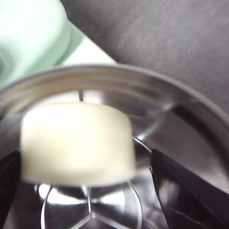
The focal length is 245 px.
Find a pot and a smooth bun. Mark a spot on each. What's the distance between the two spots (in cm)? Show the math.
Pot: pixel (125, 76), depth ≈ 10.8 cm
Smooth bun: pixel (76, 141), depth ≈ 10.8 cm
Difference in the image plane ≈ 3.6 cm
Depth difference = 10.8 - 10.8 = 0.0 cm
Straight-line distance = sqrt(difference in the image plane^2 + depth difference^2) = sqrt(3.6^2 + 0.0^2) = 3.6 cm
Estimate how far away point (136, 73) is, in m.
0.106
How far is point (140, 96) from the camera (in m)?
0.116
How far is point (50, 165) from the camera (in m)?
0.108
